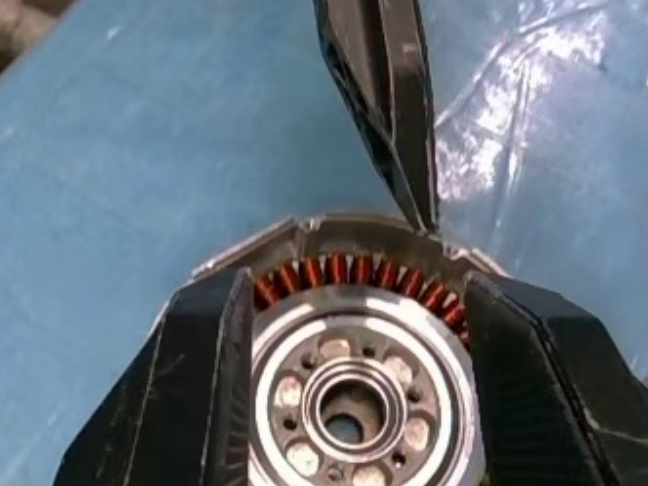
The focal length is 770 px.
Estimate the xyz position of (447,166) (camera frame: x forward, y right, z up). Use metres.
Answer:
(0.240, 0.038, 0.024)

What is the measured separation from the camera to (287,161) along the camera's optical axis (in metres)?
0.236

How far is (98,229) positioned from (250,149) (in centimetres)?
5.2

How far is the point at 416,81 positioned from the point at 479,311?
0.173 ft

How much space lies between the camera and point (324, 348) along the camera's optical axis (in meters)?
0.178

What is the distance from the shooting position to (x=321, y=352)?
0.177 metres

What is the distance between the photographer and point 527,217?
235 millimetres

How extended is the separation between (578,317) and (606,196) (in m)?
0.173

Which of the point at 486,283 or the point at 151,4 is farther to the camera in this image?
the point at 151,4

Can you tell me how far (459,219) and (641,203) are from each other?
2.29 inches

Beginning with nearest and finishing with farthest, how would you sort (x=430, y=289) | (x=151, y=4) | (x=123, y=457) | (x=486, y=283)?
(x=123, y=457) < (x=486, y=283) < (x=430, y=289) < (x=151, y=4)

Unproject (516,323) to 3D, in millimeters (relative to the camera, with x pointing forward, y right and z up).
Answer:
(84, 21, -9)

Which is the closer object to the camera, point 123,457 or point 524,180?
point 123,457

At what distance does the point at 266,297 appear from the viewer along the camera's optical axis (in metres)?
0.180

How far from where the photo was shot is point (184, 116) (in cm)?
24.0

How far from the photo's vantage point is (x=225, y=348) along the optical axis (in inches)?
3.03

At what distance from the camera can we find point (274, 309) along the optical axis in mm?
178

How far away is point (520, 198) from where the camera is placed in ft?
0.781

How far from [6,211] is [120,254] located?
0.037 metres

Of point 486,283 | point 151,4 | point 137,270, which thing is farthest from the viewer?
point 151,4

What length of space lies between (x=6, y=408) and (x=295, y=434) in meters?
0.081

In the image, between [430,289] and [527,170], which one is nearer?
[430,289]

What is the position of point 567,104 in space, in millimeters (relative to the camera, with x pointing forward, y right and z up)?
(255, 80, 46)
